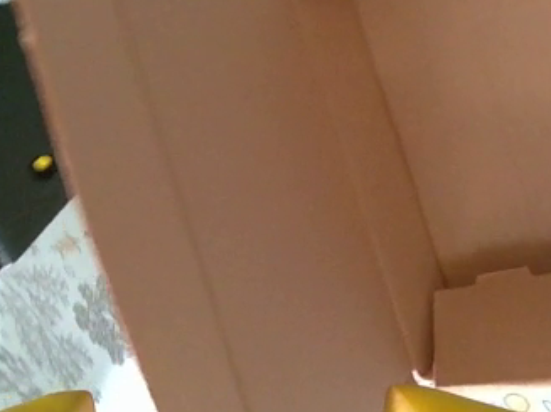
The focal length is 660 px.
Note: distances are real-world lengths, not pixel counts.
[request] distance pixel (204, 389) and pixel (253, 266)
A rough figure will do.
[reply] About 4 cm.
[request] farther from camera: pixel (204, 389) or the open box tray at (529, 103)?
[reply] The open box tray at (529, 103).
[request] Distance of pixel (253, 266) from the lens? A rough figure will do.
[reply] About 15 cm.
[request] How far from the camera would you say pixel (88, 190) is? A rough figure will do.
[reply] About 11 cm.
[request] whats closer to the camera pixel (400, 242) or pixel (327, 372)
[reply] Pixel (327, 372).
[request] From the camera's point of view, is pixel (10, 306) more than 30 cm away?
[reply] Yes.
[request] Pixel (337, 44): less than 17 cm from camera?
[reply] No.
